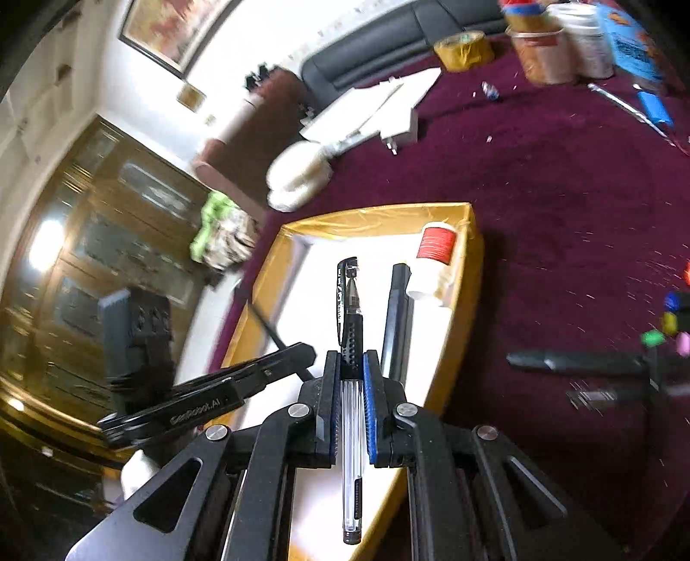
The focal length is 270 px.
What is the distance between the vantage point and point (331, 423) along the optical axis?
78mm

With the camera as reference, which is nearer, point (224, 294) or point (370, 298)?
point (370, 298)

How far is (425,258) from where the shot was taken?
0.172 m

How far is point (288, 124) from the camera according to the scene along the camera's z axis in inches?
53.07

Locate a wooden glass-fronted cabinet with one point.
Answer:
(108, 241)

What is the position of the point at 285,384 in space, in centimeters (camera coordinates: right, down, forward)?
(-6.2, 9.4, 25.1)

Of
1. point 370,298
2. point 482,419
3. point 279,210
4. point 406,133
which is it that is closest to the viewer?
point 482,419

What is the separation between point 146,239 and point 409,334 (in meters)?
3.196

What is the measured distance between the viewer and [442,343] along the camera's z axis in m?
0.136

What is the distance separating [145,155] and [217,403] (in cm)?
352.7

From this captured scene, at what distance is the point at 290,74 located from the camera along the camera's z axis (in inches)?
51.76

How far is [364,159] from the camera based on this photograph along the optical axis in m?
0.344

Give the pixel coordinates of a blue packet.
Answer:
[629,41]

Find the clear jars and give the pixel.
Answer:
(545,54)

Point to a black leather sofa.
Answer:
(388, 39)

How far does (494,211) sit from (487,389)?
14.1 cm

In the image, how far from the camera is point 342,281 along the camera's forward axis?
0.457 ft

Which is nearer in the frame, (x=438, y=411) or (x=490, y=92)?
(x=438, y=411)

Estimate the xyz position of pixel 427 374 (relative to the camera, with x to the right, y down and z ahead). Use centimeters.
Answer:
(5.6, 5.7, 17.0)

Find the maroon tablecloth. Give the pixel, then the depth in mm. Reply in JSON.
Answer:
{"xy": [560, 207], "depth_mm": 149}

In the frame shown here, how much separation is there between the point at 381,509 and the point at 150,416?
0.137m

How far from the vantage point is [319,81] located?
1.179 meters
